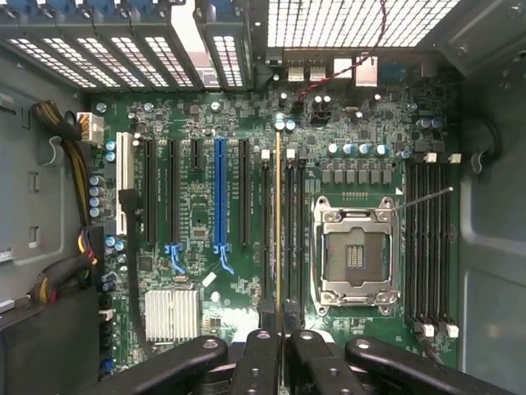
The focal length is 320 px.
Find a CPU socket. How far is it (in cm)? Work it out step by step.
Pixel: (355, 247)
Opposite edges: (354, 305), (356, 208)
Apparent size = √((356 − 354)² + (305 − 208)²) = 97 px
True size ≈ 8.3 cm
Distance from the camera = focal length × true size ÷ apparent size = 320 × 8.3 ÷ 97 = 27.4 cm
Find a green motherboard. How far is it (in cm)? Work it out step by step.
Pixel: (358, 150)
Opposite edges: (105, 228), (456, 221)
Apparent size = √((456 − 105)² + (228 − 221)²) = 351 px
True size ≈ 30.6 cm
Distance from the camera = focal length × true size ÷ apparent size = 320 × 30.6 ÷ 351 = 27.9 cm
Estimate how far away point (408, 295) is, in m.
0.277
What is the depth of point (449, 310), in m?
0.281
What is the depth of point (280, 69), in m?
0.268
